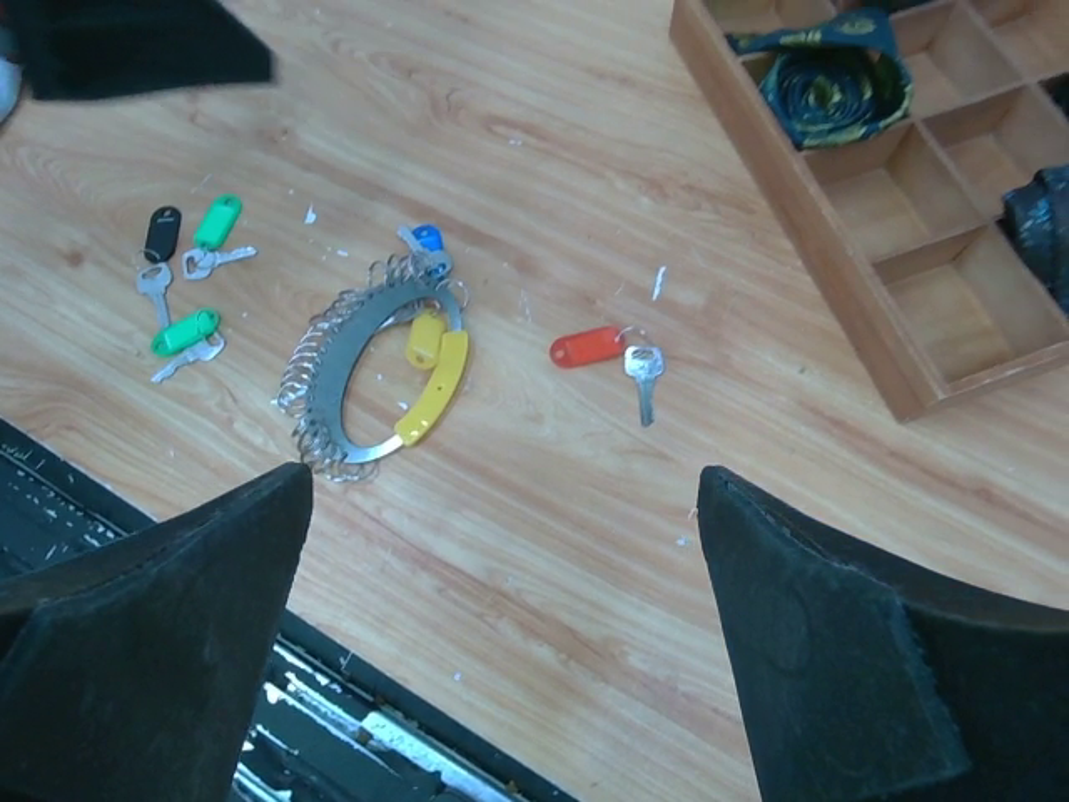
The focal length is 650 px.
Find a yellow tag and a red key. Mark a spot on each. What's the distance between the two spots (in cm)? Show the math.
Yellow tag: at (428, 326), depth: about 42.4 cm
Red key: at (592, 346), depth: about 41.7 cm
Difference in the image plane: about 10.7 cm
Depth difference = 42.4 - 41.7 = 0.7 cm
Distance = sqrt(difference in the image plane^2 + depth difference^2) = sqrt(10.7^2 + 0.7^2) = 10.7 cm
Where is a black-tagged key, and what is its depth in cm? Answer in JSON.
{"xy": [161, 241], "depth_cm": 46.4}
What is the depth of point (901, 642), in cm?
6.9
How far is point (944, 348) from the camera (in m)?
0.41
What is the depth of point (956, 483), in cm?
38.0
